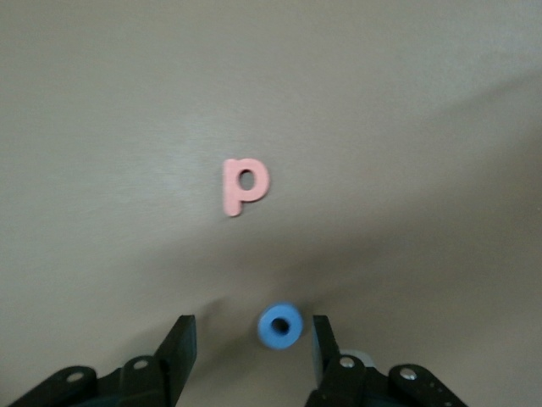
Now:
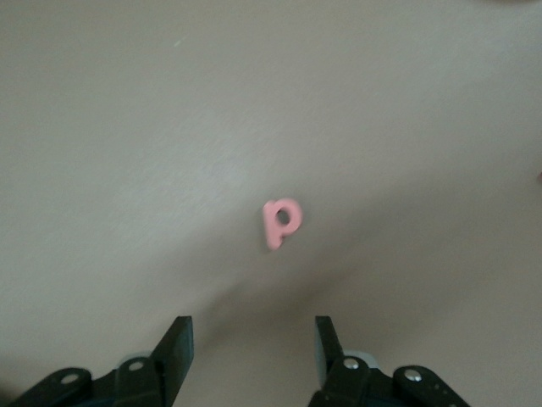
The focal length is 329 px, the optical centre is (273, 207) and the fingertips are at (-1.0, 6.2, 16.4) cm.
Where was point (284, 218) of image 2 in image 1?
[248, 181]
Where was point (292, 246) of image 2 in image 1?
[254, 217]
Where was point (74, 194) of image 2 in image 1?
out of view
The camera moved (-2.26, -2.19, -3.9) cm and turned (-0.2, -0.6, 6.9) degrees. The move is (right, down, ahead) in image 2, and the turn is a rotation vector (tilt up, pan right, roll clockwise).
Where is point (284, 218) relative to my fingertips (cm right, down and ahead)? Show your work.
In image 1: (248, 181)
Lens distortion: small
With the camera's turn undone = (248, 181) rotated by (0.2, 0.6, -6.9) degrees = (248, 183)
Parallax in x = 248 - 284 = -36 px
Pixels from centre = 248 - 273 = -25 px
Depth = (focal length * move right - pixels from centre * move ahead) / parallax = (329 * (-2.26) - (-25) * (-3.9)) / (-36) = (-743.54 - 97.5) / (-36) = -841.04 / (-36) = 23.4 cm
Right of the camera = (x - centre x) * depth / focal length = (284 - 273) * 23.4 / 329 = 0.8 cm
Down from the camera = (y - centre y) * depth / focal length = (218 - 207) * 23.4 / 329 = 0.8 cm
Offset = (right, down, depth) - fingertips = (0.8, 0.8, 23.4) - (-1.0, 6.2, 16.4) = (1.8, -5.4, 7.0) cm
Is that point where the fingertips would close? no
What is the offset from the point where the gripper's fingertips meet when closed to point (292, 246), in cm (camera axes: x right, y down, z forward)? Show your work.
In image 1: (254, 217)
Lens distortion: small
With the camera's turn undone = (254, 217) rotated by (0.2, 0.6, -6.9) degrees = (259, 218)
Parallax in x = 259 - 292 = -33 px
Pixels from centre = 259 - 273 = -14 px
Depth = (focal length * move right - pixels from centre * move ahead) / parallax = (329 * (-2.26) - (-14) * (-3.9)) / (-33) = (-743.54 - 54.6) / (-33) = -798.14 / (-33) = 24.2 cm
Right of the camera = (x - centre x) * depth / focal length = (292 - 273) * 24.2 / 329 = 1.4 cm
Down from the camera = (y - centre y) * depth / focal length = (246 - 207) * 24.2 / 329 = 2.9 cm
Offset = (right, down, depth) - fingertips = (1.4, 2.9, 24.2) - (-1.0, 6.2, 16.4) = (2.4, -3.3, 7.8) cm
Is that point where the fingertips would close? no
